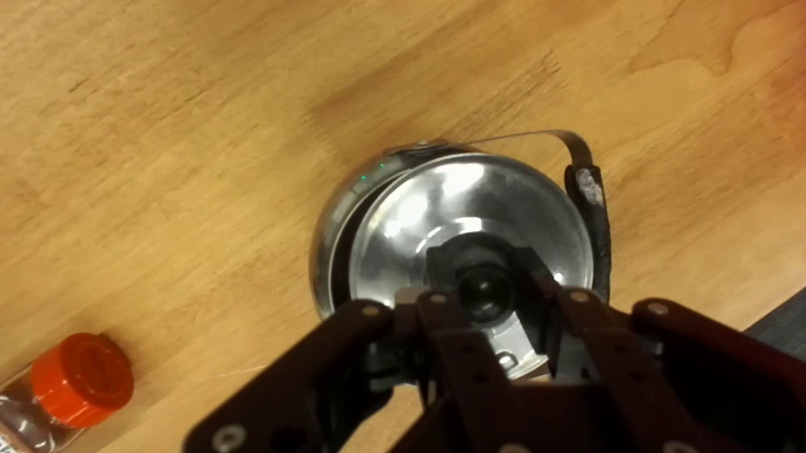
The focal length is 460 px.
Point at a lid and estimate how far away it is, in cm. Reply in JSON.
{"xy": [82, 381], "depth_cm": 20.5}
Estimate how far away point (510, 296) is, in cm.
15.8
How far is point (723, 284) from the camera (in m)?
0.287
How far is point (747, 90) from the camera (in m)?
0.269
